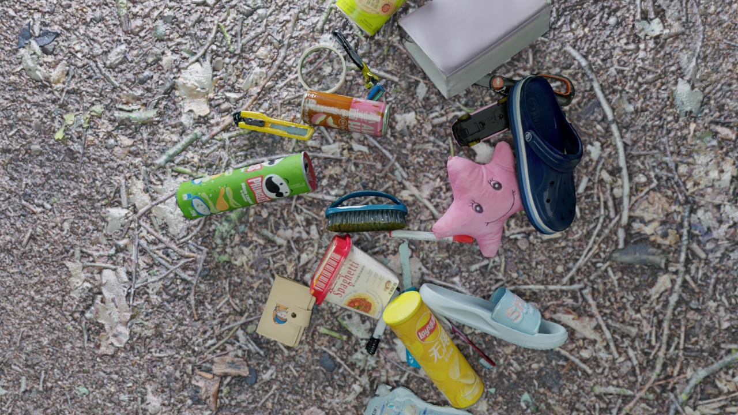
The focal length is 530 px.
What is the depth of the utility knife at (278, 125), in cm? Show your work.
Opposite edges: (232, 117), (313, 132)
Physical span across the line of sight ≈ 14.7 cm
Span in the image = √((313 − 232)² + (132 − 117)²) = 82 px
Depth = focal length × physical span ÷ span in the image = 530 × 14.7 ÷ 82 = 95.0 cm
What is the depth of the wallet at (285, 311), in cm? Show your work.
Opposite edges: (298, 282), (277, 341)
Physical span across the line of sight ≈ 11.4 cm
Span in the image = √((298 − 277)² + (341 − 282)²) = 63 px
Depth = focal length × physical span ÷ span in the image = 530 × 11.4 ÷ 63 = 95.9 cm
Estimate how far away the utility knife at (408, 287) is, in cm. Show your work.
Opposite edges: (405, 240), (413, 366)
Physical span across the line of sight ≈ 22.2 cm
Span in the image = √((413 − 405)² + (366 − 240)²) = 126 px
Depth = focal length × physical span ÷ span in the image = 530 × 22.2 ÷ 126 = 93.4 cm
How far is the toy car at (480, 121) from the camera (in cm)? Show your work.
Opposite edges: (453, 136), (507, 111)
Physical span across the line of sight ≈ 10.0 cm
Span in the image = √((507 − 453)² + (136 − 111)²) = 60 px
Depth = focal length × physical span ÷ span in the image = 530 × 10.0 ÷ 60 = 88.3 cm
